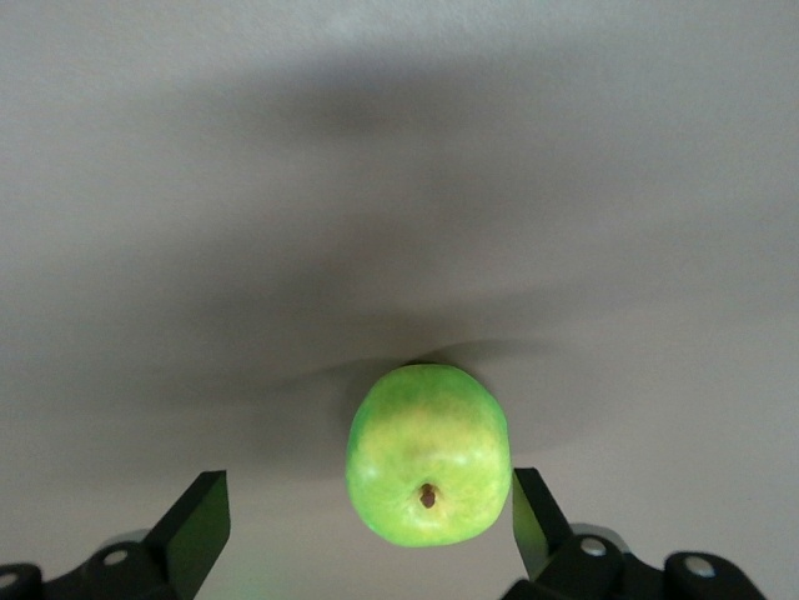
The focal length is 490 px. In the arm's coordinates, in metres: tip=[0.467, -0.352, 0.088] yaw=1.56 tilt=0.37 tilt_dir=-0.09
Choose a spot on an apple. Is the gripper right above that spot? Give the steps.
Apple: pixel (428, 449)
Spot straight below the gripper: (384, 334)
Error right in the image ≈ 0.021 m
Error up in the image ≈ -0.018 m
Image right, in the arm's axes = (cos(yaw), sin(yaw)) = (cos(1.56), sin(1.56)) = (0.011, 1.000)
Image up, in the arm's axes = (-sin(yaw), cos(yaw)) = (-1.000, 0.011)
Move = error right * image right + error up * image up = 0.021 * (0.011, 1.000) + (-0.018) * (-1.000, 0.011) = (0.018, 0.021) m
New position = tip + move = (0.467, -0.352) + (0.018, 0.021) = (0.485, -0.331) m
Length of the move = sqrt(0.018^2 + 0.021^2) = 0.028 m
Lined up (within 0.02 m)? 0.028 >= 0.02, so no
